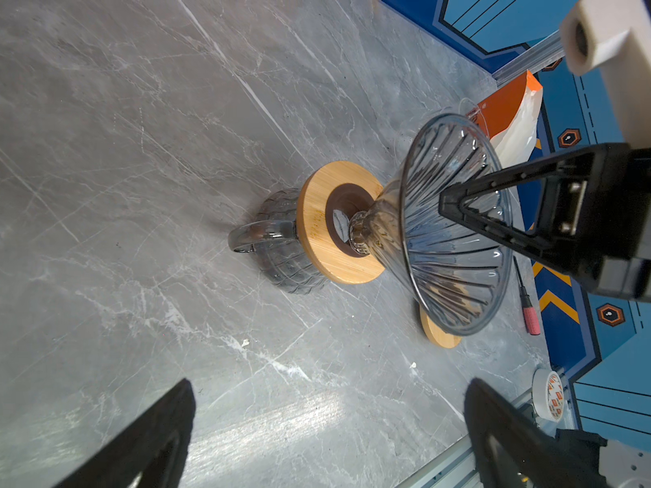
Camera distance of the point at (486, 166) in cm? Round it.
17 centimeters
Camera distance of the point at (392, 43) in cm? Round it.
49 centimeters
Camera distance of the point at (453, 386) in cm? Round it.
43 centimeters
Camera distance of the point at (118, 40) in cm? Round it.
25 centimeters
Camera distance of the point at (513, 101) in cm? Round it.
49 centimeters
